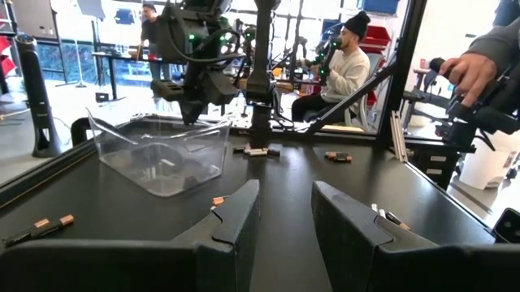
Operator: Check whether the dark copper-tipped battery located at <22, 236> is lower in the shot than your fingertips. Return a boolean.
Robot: true
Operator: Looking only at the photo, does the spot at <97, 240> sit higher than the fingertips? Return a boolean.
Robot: false
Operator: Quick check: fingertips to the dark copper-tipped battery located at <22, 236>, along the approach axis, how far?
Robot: 171 millimeters
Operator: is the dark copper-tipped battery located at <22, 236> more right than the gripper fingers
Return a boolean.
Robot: false
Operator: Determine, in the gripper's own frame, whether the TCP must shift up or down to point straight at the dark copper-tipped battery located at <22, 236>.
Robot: down
